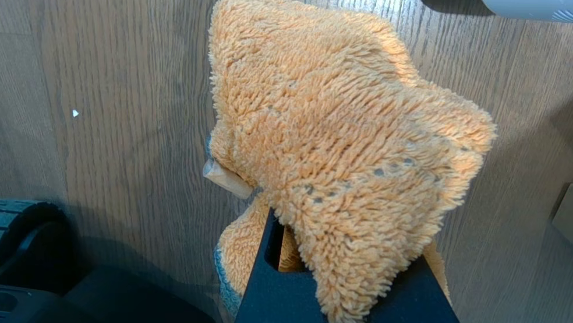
Comparing the point at (456,11) and the point at (17,122), the more distant object is the point at (17,122).
Comparing the point at (39,120) and the point at (570,276), the more distant object is the point at (570,276).
Comparing the point at (91,87) and the point at (162,221), the more distant object is the point at (162,221).
